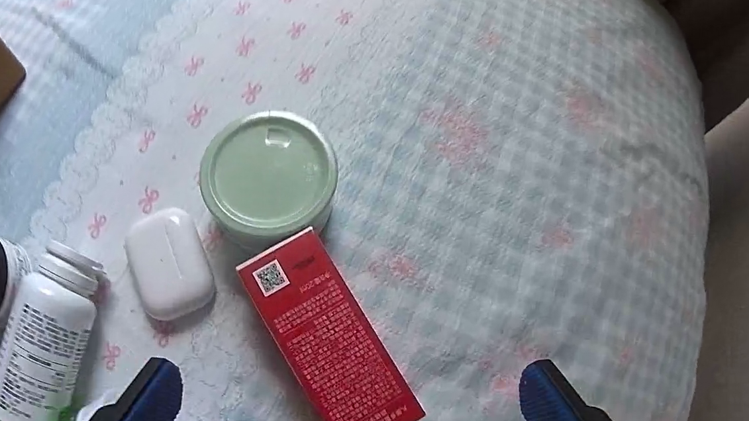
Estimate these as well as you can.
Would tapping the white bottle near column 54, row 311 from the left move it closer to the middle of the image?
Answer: Yes
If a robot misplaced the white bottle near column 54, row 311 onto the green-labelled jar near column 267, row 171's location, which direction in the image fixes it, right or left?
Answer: Left
